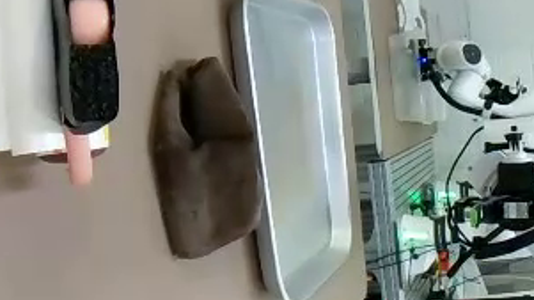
Operator: How far does the brown cloth extend at its longest?
1. 16 cm
2. 45 cm
3. 27 cm
4. 9 cm
Robot: 1
